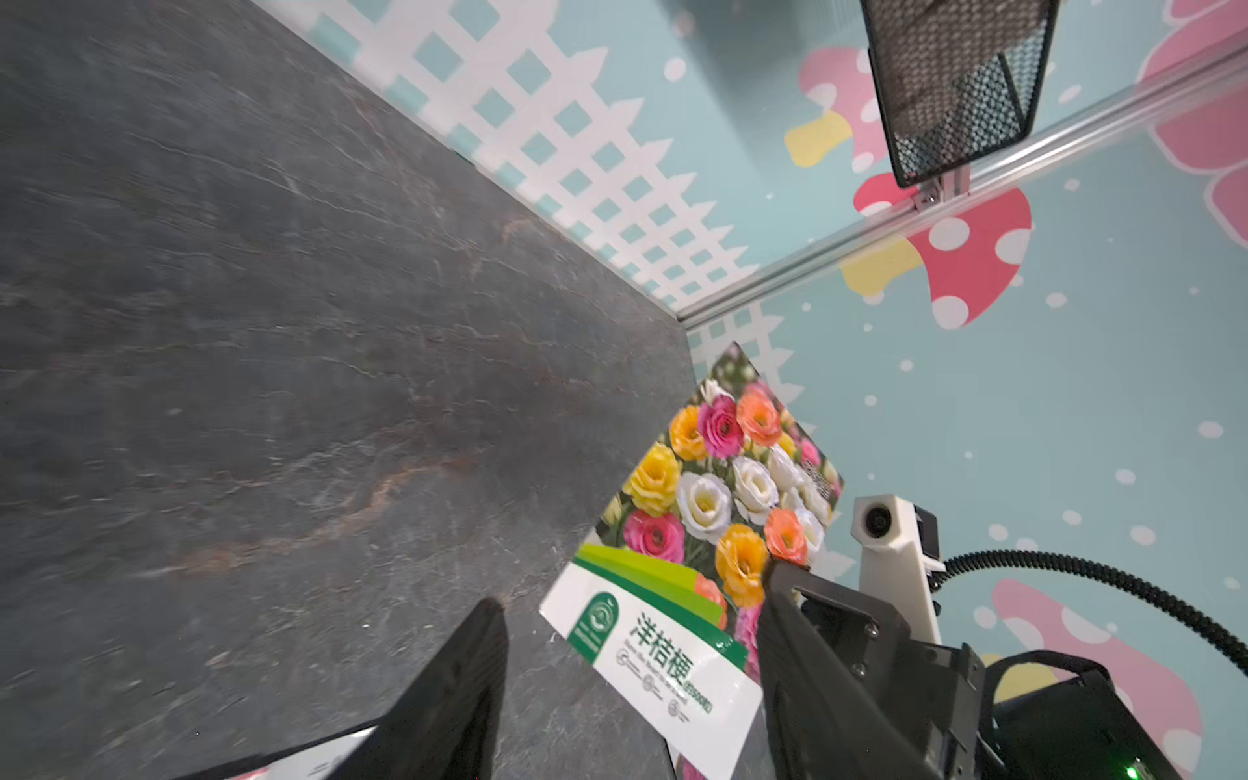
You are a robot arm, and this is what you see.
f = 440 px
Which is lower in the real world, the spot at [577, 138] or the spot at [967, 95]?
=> The spot at [577, 138]
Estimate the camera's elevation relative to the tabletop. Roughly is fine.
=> 27 centimeters
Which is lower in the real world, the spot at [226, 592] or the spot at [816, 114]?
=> The spot at [226, 592]
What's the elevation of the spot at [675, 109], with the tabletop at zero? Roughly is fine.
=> 18 centimeters
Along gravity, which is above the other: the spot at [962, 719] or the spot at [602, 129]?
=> The spot at [962, 719]
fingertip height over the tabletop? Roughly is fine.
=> 21 centimeters
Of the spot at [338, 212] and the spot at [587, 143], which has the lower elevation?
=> The spot at [338, 212]
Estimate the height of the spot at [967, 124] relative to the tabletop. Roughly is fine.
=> 38 centimeters
